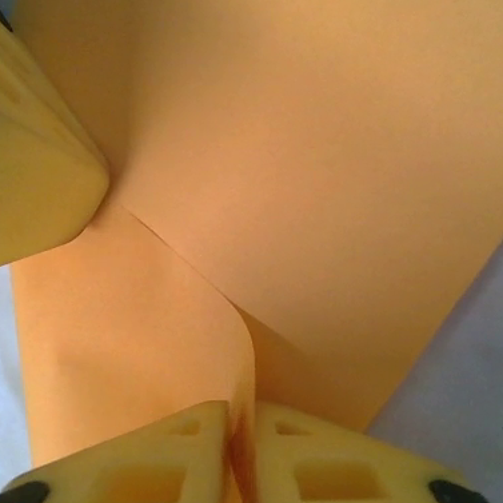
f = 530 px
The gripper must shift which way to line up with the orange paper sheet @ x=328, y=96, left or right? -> right
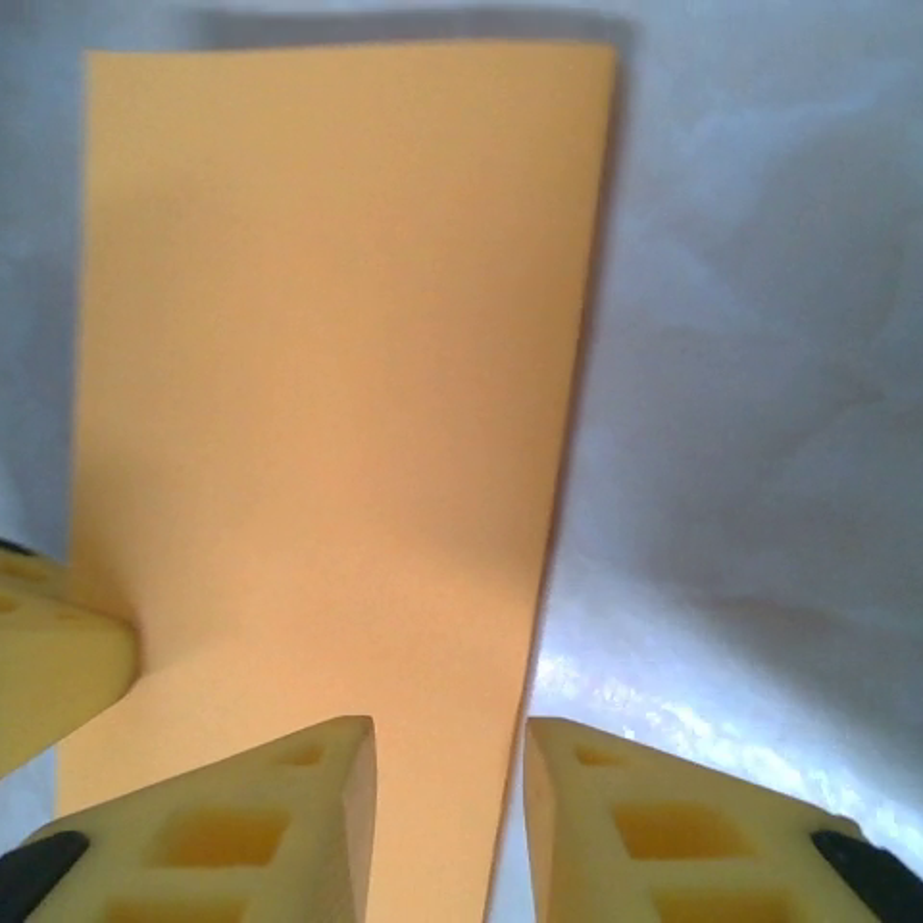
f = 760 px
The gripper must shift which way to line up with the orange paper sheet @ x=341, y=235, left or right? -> left
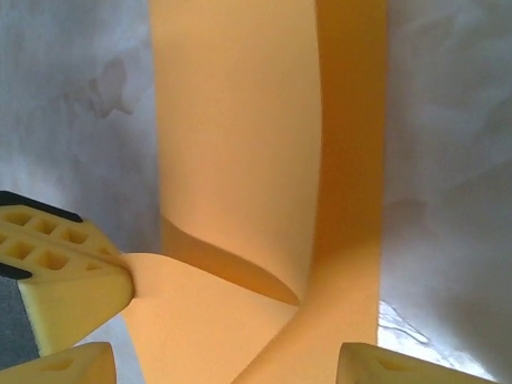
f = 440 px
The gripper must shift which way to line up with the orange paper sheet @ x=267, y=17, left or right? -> right
